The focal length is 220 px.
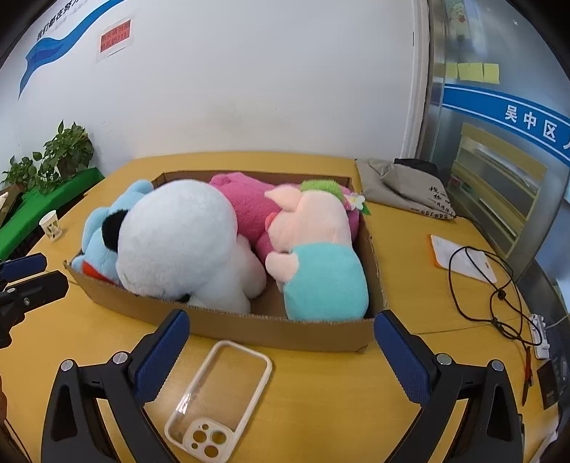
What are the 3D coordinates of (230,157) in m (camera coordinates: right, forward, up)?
(-0.220, 0.854, 0.302)

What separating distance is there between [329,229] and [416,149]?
87.7 cm

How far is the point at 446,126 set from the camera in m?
0.657

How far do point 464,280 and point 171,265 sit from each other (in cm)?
50.2

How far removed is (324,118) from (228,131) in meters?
0.407

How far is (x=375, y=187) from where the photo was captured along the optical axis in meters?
0.577

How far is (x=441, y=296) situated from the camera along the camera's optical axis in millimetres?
308

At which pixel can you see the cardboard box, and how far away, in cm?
[278, 327], 20.4 cm

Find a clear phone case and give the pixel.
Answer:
[220,398]

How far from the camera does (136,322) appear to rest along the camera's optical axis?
0.827 ft

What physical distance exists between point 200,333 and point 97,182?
133.2 cm

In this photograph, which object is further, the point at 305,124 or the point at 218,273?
the point at 305,124

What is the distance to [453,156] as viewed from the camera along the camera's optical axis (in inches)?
25.32

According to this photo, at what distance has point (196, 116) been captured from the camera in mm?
834

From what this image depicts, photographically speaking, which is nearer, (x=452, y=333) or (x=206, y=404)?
(x=206, y=404)

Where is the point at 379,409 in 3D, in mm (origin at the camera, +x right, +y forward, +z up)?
(108, 175, -198)

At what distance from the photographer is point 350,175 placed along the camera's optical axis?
0.728 meters

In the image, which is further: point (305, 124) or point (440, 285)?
point (305, 124)

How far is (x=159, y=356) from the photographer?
0.225ft
